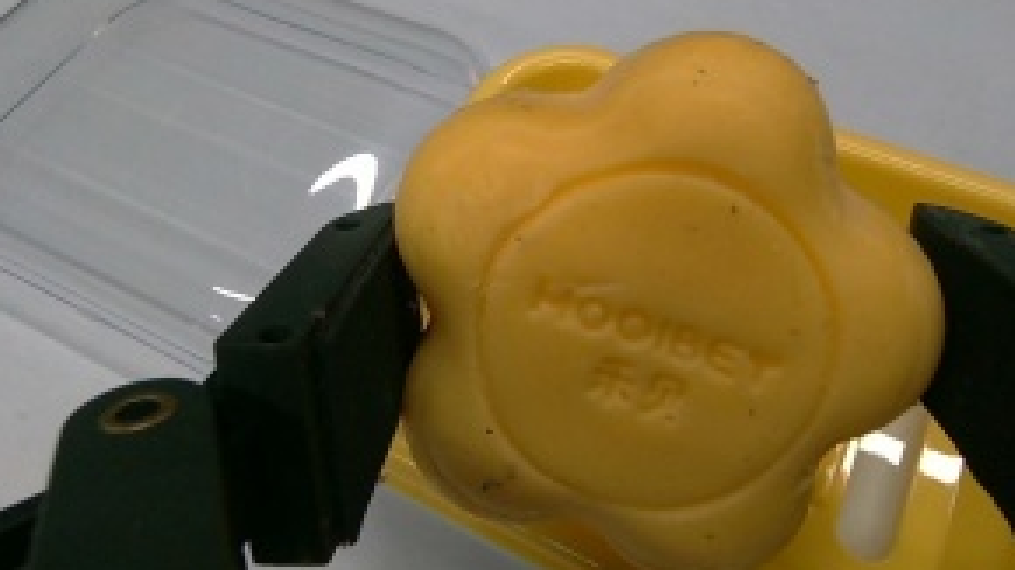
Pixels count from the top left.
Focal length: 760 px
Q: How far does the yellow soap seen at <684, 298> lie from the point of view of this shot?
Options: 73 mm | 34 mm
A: 73 mm
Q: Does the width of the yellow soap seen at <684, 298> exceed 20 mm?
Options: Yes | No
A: Yes
